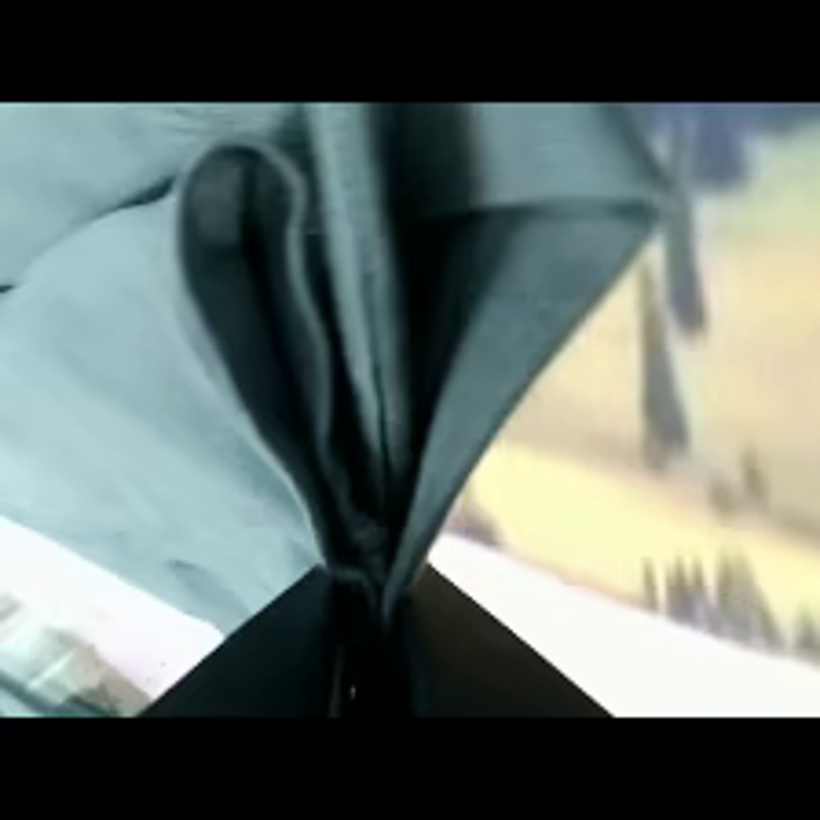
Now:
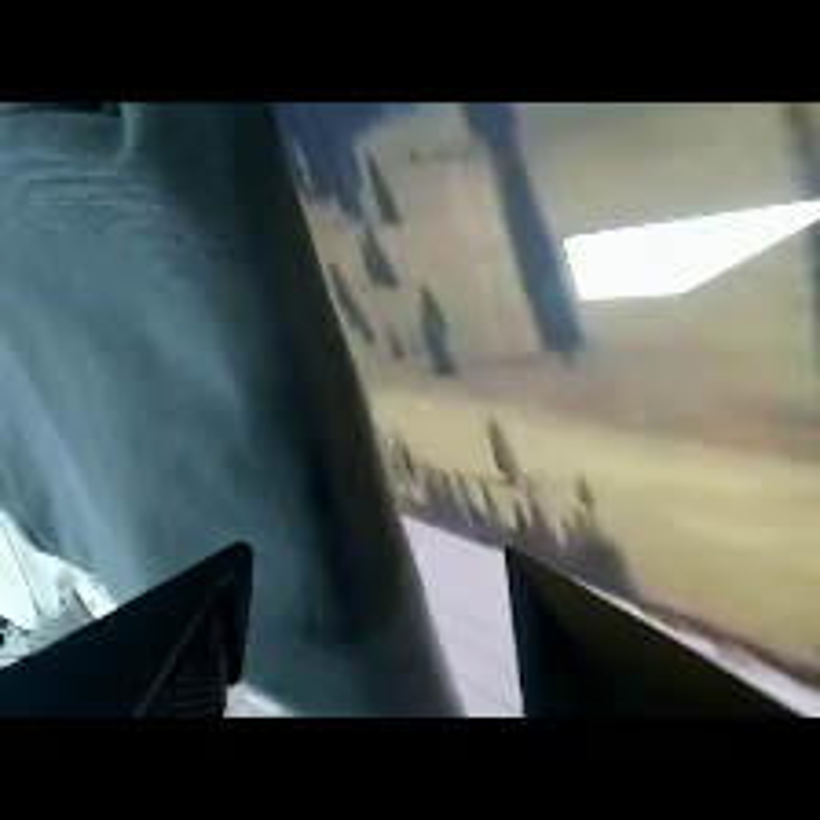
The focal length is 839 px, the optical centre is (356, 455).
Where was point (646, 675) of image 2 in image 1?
on the gripper
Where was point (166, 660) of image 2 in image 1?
on the gripper
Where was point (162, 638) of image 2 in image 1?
on the gripper
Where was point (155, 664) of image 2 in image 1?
on the gripper
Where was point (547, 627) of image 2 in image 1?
on the gripper
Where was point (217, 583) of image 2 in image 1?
on the gripper
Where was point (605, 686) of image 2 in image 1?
on the gripper
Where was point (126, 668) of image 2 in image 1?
on the gripper
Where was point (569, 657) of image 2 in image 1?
on the gripper
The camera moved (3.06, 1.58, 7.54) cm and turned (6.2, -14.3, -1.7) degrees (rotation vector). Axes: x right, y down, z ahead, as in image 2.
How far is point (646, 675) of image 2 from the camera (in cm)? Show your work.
Same point in image 1: it moves with the camera, so can't triangulate
Depth by eye ~ 13.4 cm
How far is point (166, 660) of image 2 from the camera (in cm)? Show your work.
Same point in image 1: it moves with the camera, so can't triangulate
Depth by eye ~ 13.9 cm
